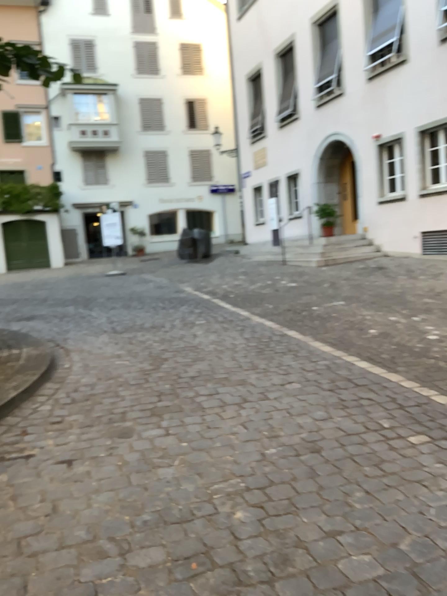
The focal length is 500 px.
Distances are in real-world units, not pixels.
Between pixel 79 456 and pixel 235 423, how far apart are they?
102cm

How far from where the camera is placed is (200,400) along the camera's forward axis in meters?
3.79

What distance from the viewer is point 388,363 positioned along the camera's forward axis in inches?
186

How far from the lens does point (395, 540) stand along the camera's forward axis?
2104 millimetres

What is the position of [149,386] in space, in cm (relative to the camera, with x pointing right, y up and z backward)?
(-61, -78, -413)

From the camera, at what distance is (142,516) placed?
7.48ft

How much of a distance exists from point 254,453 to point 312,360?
2099 millimetres

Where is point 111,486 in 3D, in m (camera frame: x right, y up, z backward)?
(-0.56, -0.99, -2.54)

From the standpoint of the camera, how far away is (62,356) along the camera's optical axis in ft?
16.3

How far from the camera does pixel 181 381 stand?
13.9 ft

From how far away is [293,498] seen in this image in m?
2.42

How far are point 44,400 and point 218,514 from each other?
200 centimetres

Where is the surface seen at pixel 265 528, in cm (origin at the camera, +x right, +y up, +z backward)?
(19, -104, -219)

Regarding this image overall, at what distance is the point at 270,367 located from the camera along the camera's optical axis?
4637 millimetres

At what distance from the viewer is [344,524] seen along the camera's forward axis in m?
2.21

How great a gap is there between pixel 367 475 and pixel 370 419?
80 centimetres

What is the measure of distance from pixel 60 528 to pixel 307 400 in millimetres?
2080
